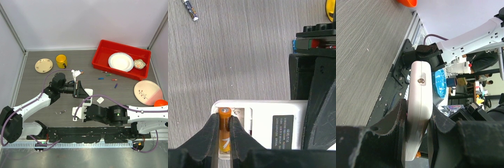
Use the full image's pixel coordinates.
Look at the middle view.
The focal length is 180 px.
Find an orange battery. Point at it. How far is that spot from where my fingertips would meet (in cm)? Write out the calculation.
Where the fingertips would meet: pixel (224, 118), depth ≈ 14.9 cm
Orange battery: pixel (225, 121), depth ≈ 13.4 cm
Forward = object depth - fingertip depth = 13.4 - 14.9 = -1.5 cm
Right of the fingertips ≈ 0.1 cm
Down from the fingertips ≈ 0.1 cm
Total distance = sqrt(forward^2 + right^2 + down^2) = sqrt((-1.5)^2 + 0.1^2 + 0.1^2) = 1.5 cm
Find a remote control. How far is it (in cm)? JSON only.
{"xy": [272, 119], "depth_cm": 14.6}
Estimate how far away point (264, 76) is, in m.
0.39
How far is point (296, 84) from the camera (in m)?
0.16
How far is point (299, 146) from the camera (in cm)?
15.1
